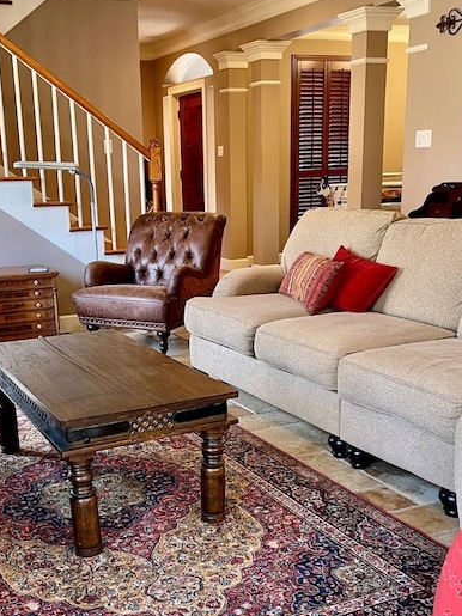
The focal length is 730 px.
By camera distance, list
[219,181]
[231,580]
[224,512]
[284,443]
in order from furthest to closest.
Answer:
[219,181] → [284,443] → [224,512] → [231,580]

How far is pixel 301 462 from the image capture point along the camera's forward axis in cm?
309

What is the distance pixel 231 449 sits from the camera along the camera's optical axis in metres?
3.25

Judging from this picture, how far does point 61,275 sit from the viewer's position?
6.01m

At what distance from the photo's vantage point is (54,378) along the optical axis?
268cm

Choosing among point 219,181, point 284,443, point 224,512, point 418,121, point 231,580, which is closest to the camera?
point 231,580

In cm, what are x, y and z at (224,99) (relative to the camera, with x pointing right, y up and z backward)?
(-9, 243, -898)

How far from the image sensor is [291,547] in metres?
2.37

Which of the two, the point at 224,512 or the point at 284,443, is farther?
the point at 284,443

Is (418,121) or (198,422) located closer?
(198,422)

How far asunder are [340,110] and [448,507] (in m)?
7.67

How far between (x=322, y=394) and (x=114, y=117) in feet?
15.3

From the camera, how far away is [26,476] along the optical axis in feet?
9.67

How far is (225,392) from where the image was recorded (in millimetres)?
2491

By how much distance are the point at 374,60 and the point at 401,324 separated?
13.3 feet

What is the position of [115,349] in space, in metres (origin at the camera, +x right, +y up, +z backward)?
(-0.50, -0.18, -3.15)

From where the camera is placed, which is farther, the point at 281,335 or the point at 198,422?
the point at 281,335

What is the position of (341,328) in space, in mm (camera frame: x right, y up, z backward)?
(489, -95, -3301)

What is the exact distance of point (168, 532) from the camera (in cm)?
248

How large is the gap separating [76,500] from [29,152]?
204 inches

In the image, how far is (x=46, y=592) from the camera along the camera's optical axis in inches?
82.9

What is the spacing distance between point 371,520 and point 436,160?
4.07 m

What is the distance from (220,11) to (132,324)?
4.71 m
